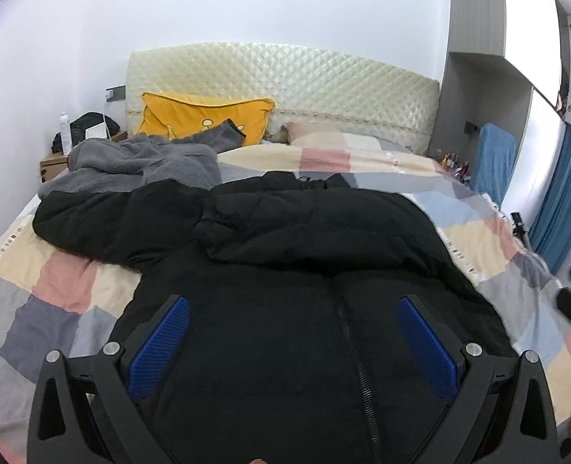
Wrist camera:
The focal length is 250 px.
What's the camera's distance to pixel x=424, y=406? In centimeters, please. about 15.6 cm
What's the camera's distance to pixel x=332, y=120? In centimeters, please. about 112.0 cm
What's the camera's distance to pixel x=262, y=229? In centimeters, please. about 36.8 cm
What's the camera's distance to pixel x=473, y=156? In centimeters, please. about 121.5 cm
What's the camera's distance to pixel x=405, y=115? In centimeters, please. about 111.5 cm
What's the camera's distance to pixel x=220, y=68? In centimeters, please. about 95.5 cm
